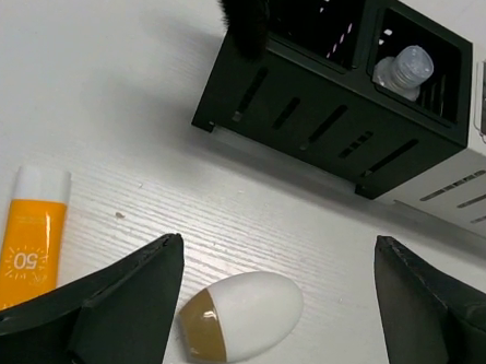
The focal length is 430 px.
Prompt: Is it wrong to say the white egg-shaped sponge isn't to the left of the orange tube?
A) yes
B) no
Response: B

Prompt: As the camera sees it, are both 'the gripper isn't left of the orange tube' and 'the orange tube isn't right of the gripper' true?
A) yes
B) no
Response: A

Prompt: If a horizontal line swept down the image from its top edge, which would it touch first, the orange tube or the white egg-shaped sponge?
A) the orange tube
B) the white egg-shaped sponge
Response: A

